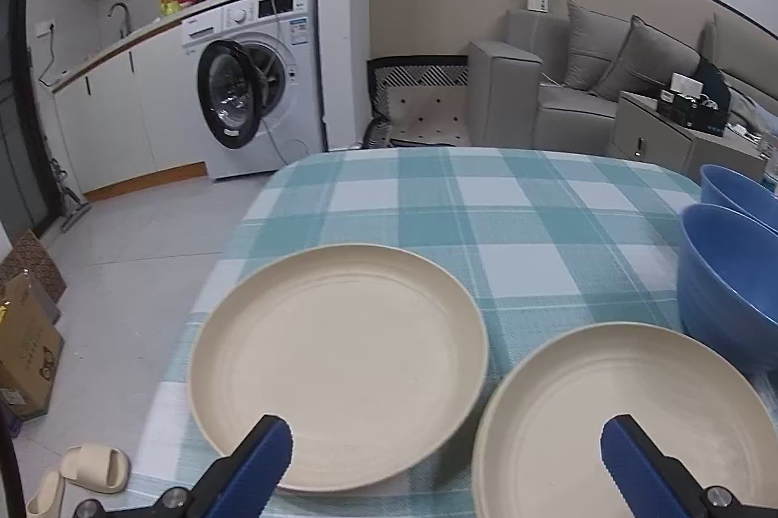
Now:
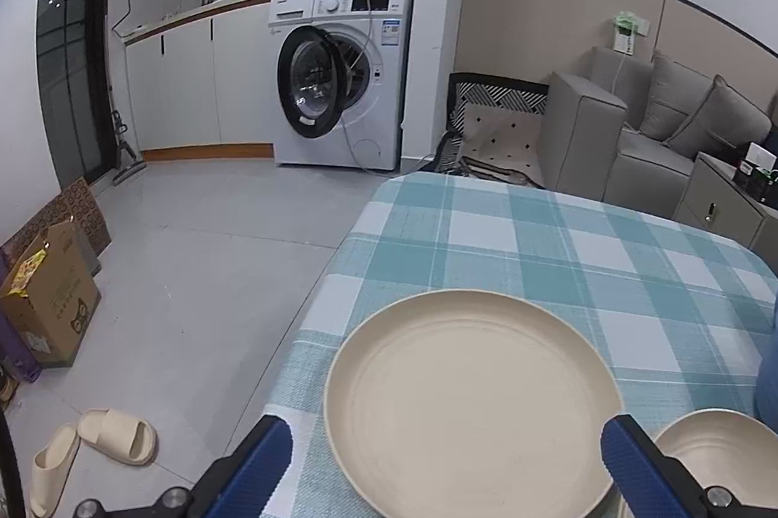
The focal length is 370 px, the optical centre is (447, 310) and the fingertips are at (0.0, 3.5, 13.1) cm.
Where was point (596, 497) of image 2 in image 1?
[452, 425]
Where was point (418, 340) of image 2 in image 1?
[284, 303]
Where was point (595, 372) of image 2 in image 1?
[459, 303]
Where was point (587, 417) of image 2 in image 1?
[452, 350]
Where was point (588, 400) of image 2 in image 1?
[453, 333]
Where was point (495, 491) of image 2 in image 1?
[351, 434]
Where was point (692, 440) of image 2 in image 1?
[588, 361]
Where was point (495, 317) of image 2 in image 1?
[359, 268]
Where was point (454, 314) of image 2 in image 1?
[319, 273]
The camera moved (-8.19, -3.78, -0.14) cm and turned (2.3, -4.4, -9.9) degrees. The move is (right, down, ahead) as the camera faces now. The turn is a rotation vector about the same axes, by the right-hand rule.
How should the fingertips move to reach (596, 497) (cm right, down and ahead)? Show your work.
Match in image 1: (452, 425)
Lens distortion: too large to triangulate
Estimated depth ≈ 18.0 cm
Right of the camera ≈ 8.5 cm
Down from the camera ≈ 10.7 cm
Offset = (right, down, depth) - fingertips = (8.5, 10.7, 18.0) - (0.0, 3.5, 13.1) = (8.5, 7.2, 4.9) cm
Would the fingertips close on that exact spot? no
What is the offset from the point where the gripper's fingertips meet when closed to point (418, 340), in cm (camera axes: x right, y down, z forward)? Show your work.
Match in image 1: (284, 303)
Lens distortion: too large to triangulate
Estimated depth ≈ 27.7 cm
Right of the camera = (x - centre x) × depth / focal length = (418 - 447) × 27.7 / 370 = -2.2 cm
Down from the camera = (y - centre y) × depth / focal length = (340 - 310) × 27.7 / 370 = 2.2 cm
Offset = (right, down, depth) - fingertips = (-2.2, 2.2, 27.7) - (0.0, 3.5, 13.1) = (-2.2, -1.3, 14.6) cm
Would the fingertips close on that exact spot? no
